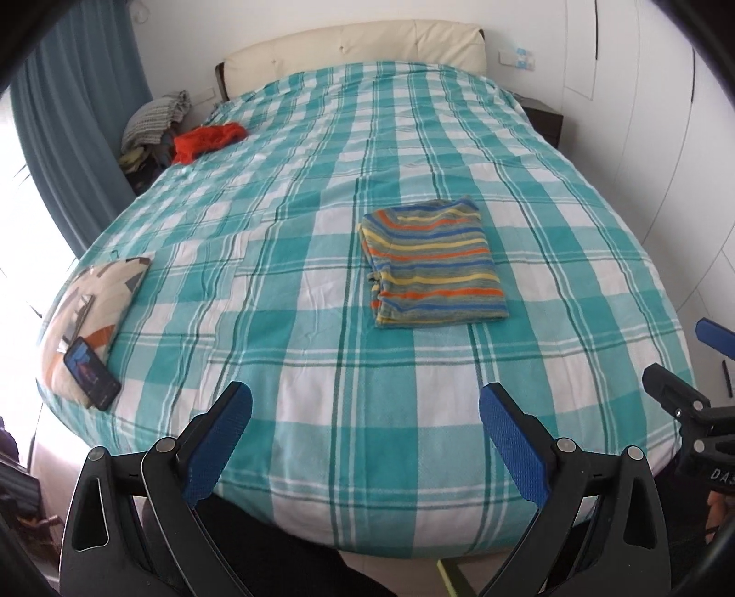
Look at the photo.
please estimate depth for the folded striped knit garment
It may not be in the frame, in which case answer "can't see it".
Maybe 40.1 cm.
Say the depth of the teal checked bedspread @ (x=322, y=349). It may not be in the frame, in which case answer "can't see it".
That's 36.5 cm.
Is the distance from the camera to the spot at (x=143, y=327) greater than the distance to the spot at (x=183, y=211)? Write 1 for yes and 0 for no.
0
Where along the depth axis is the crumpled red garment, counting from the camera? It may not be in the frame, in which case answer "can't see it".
Estimated at 105.0 cm.
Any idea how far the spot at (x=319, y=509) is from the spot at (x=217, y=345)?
I'd say 27.7 cm.
